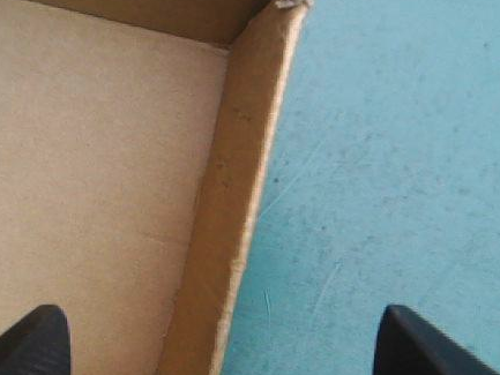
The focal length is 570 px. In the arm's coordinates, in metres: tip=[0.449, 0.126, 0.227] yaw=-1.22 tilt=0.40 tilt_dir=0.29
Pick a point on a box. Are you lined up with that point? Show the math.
Box: at (20, 141)
Spot straight below the gripper: (215, 317)
Offset right in the image ≈ -0.087 m
Offset up in the image ≈ 0.061 m
Image right, in the arm's axes = (cos(yaw), sin(yaw)) = (cos(-1.22), sin(-1.22)) = (0.344, -0.939)
Image up, in the arm's axes = (-sin(yaw), cos(yaw)) = (0.939, 0.344)
Move = offset right * image right + offset up * image up = -0.087 * (0.344, -0.939) + 0.061 * (0.939, 0.344) = (0.027, 0.103) m
Target = tip + move = (0.449, 0.126) + (0.027, 0.103) = (0.476, 0.229) m
Length of the move = sqrt(0.027^2 + 0.103^2) = 0.106 m
Lined up (within 0.02 m)? 0.106 >= 0.02, so no
